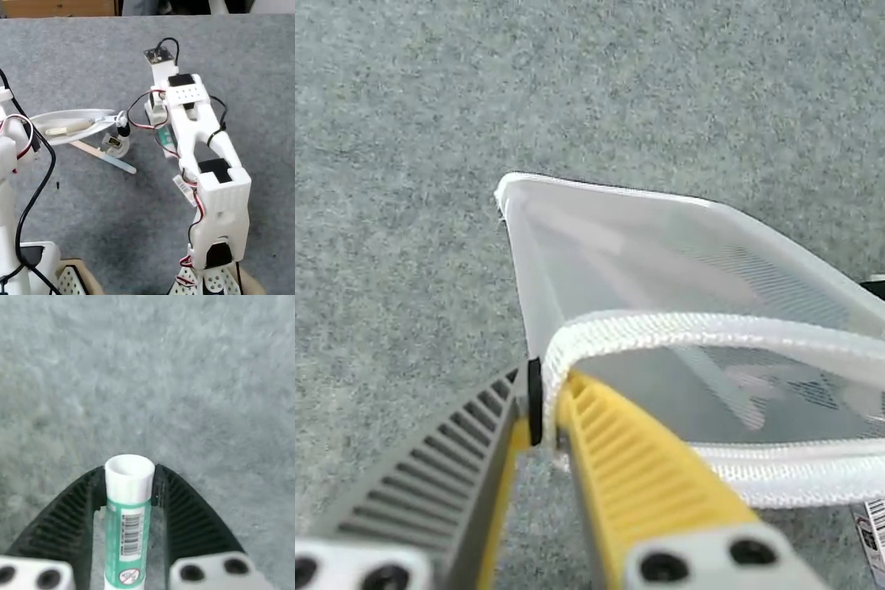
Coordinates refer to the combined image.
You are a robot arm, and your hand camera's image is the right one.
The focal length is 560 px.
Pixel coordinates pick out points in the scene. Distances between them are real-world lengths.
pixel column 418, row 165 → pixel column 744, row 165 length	19 centimetres.
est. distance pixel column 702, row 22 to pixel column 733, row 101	5 centimetres.
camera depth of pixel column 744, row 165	34 centimetres.
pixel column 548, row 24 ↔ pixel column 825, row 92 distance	18 centimetres.
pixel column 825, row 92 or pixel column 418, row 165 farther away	Pixel column 825, row 92.
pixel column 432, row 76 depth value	31 centimetres.
